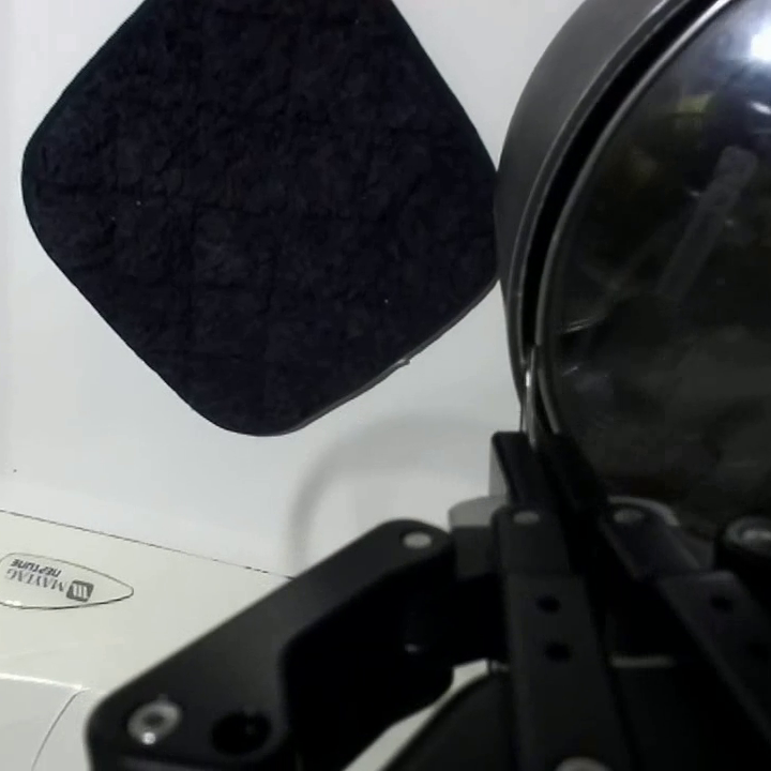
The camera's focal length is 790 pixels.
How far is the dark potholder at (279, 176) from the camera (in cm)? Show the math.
Actual size ≈ 16.3 cm
Opposite edges: (96, 308), (433, 67)
Apparent size = √((433 − 96)² + (308 − 67)²) = 414 px
Distance = focal length × actual size ÷ apparent size = 790 × 16.3 ÷ 414 = 31.1 cm
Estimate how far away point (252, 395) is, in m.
0.336
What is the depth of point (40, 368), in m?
0.347
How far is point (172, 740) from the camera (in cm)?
8.2
